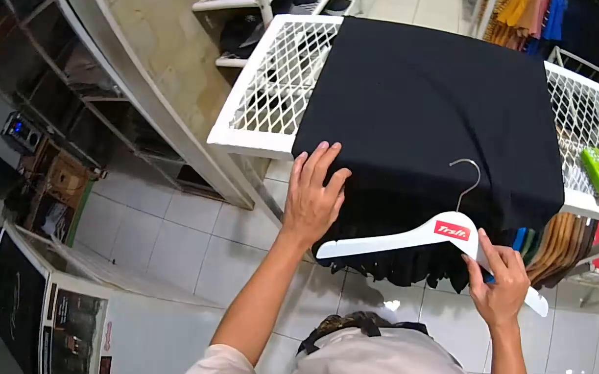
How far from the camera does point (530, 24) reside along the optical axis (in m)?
1.116

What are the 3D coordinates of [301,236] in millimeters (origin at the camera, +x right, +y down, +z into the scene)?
(3, 77, 468)

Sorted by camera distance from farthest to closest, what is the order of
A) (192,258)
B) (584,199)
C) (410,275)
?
(192,258)
(410,275)
(584,199)

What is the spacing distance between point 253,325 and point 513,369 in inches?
15.66

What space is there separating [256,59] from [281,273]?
17.65 inches

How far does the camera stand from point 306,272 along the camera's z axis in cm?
145.2

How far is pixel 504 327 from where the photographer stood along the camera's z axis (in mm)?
328

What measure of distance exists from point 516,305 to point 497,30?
5.762 ft

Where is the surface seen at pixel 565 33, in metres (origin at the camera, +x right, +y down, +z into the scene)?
(1.354, -0.920, 1.004)

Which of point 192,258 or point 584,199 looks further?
point 192,258

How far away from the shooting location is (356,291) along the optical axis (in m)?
1.400

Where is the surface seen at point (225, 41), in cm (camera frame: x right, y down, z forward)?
(-30.0, -53.2, 100.9)

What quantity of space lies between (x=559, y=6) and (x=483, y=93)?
1379mm

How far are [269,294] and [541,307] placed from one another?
17.81 inches

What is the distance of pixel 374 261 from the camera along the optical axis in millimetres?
787

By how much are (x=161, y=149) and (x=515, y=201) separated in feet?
5.069

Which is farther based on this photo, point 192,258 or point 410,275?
point 192,258

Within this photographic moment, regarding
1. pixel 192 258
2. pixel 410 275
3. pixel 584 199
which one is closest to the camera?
pixel 584 199

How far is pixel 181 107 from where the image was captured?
3.239 ft

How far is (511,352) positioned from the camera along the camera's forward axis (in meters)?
0.314

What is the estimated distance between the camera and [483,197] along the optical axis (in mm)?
411

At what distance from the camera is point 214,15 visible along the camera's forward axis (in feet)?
2.997

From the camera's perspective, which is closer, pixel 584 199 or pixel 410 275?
pixel 584 199
